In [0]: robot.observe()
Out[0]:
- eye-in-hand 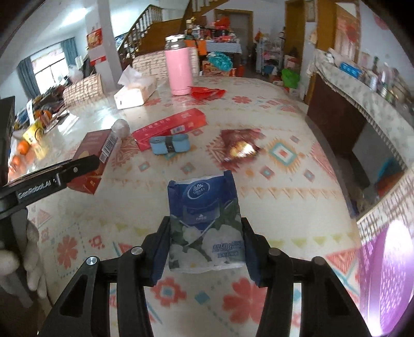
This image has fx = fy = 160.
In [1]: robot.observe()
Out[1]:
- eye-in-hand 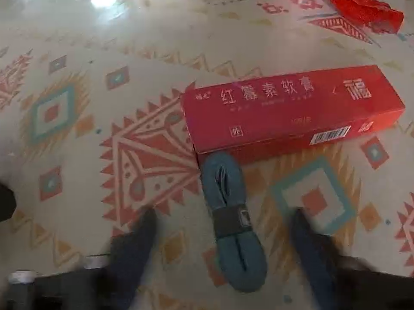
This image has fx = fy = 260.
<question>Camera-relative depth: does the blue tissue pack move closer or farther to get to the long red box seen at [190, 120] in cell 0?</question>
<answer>Farther.</answer>
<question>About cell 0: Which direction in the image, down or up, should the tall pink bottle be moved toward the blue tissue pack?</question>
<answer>Down.</answer>
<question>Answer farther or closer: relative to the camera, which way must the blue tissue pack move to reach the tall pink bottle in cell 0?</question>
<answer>Farther.</answer>
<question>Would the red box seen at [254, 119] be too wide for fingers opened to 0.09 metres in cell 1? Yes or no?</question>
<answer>No.</answer>
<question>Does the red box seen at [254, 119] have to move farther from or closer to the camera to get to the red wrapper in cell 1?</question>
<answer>Farther.</answer>
